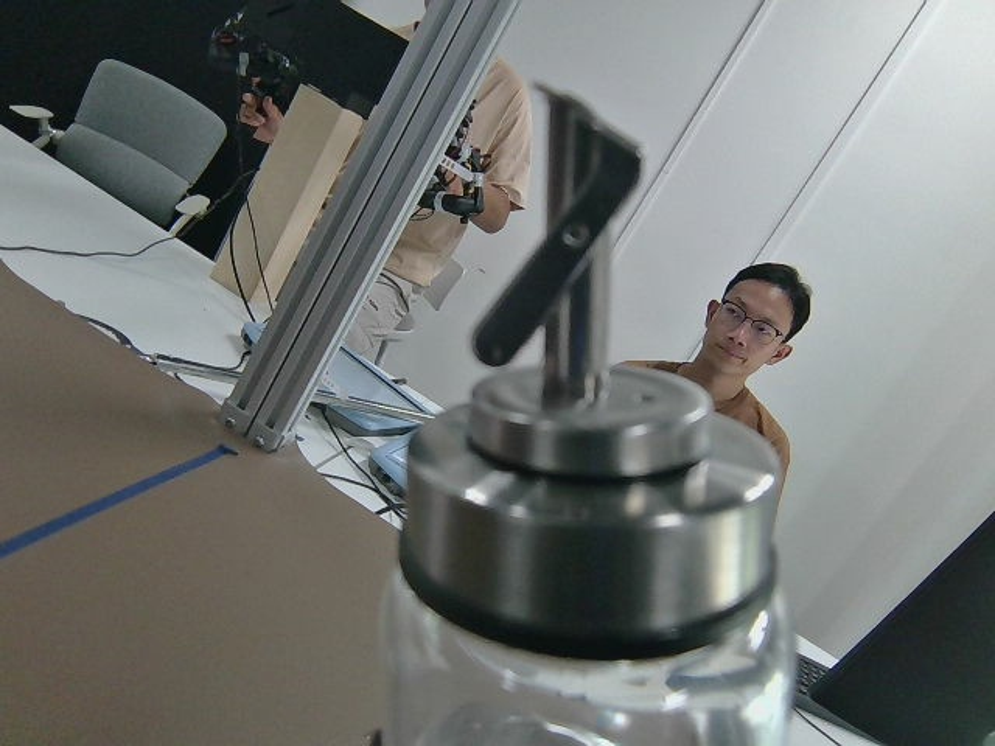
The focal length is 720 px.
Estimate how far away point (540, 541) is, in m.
0.209
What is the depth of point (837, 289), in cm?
236.0
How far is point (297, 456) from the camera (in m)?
0.679
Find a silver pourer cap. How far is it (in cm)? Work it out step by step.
Pixel: (602, 529)
Edge pixels: (581, 656), (596, 403)
Size in the image = √((596 − 581)² + (656 − 403)²) = 253 px
Real size ≈ 7.8 cm
Depth = focal length × real size ÷ size in the image = 720 × 7.8 ÷ 253 = 22.2 cm
